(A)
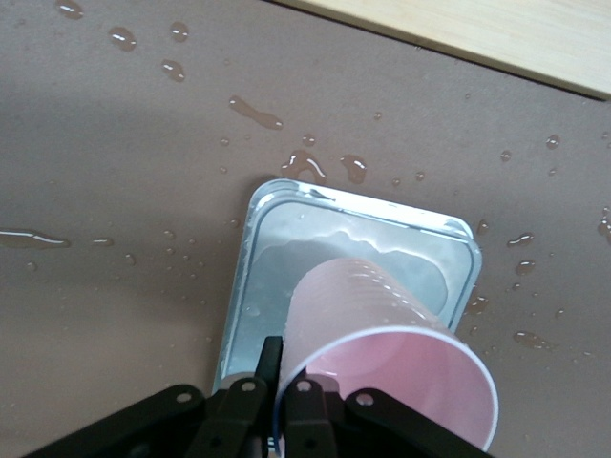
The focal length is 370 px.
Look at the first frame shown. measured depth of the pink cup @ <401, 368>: 7.1 inches
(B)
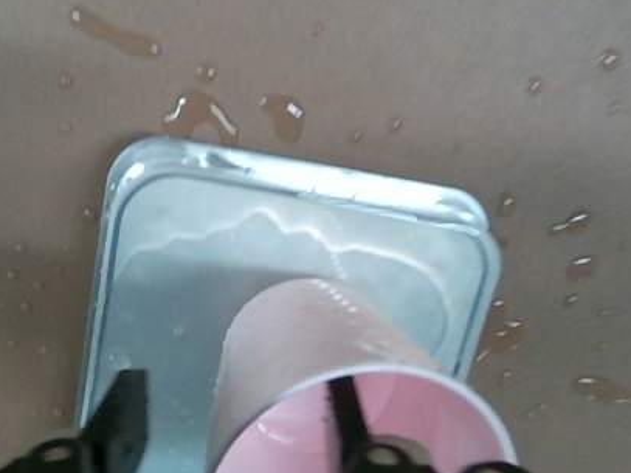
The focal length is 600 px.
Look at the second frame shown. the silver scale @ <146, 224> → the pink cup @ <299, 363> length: 3.3 inches
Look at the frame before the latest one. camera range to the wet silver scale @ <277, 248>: 8.3 inches
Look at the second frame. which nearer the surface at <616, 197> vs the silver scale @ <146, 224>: The silver scale @ <146, 224>
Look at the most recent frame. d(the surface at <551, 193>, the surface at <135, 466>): 7.8 inches
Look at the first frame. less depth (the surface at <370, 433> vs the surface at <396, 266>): The surface at <370, 433>
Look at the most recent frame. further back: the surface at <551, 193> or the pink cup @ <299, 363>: The surface at <551, 193>
